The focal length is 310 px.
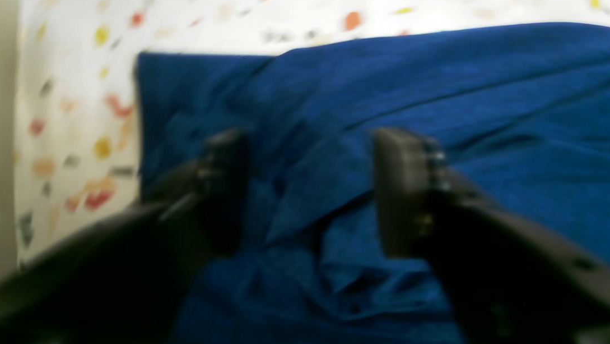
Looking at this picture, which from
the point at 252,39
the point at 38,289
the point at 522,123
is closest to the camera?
the point at 38,289

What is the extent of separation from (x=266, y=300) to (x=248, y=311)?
0.014 meters

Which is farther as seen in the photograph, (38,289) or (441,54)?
(441,54)

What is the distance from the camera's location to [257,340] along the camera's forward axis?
180mm

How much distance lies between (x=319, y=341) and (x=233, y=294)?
5.6cm

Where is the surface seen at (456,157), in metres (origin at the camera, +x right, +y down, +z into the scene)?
(0.085, -0.008, 0.166)

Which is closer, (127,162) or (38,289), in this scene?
(38,289)

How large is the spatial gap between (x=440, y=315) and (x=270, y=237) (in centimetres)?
10.2

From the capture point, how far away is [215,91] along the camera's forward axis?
0.183 meters

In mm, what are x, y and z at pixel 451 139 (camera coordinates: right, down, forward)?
(81, -18, 165)

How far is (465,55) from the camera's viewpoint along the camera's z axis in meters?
0.174

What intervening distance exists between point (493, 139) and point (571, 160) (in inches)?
1.74

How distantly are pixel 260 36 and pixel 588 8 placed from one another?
0.200 metres

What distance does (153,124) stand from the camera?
0.189 m

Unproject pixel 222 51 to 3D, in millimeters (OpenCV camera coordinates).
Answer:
(-53, -77, 196)

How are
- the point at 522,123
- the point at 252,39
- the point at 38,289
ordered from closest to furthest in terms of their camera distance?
1. the point at 38,289
2. the point at 522,123
3. the point at 252,39

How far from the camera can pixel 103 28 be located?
202mm

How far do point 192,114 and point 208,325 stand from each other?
0.126 metres

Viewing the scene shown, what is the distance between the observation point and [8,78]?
0.689 ft

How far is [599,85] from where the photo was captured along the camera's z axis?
0.161 metres

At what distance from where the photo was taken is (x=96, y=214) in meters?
0.202

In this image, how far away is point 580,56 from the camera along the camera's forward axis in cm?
16.5

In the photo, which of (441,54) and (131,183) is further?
(131,183)
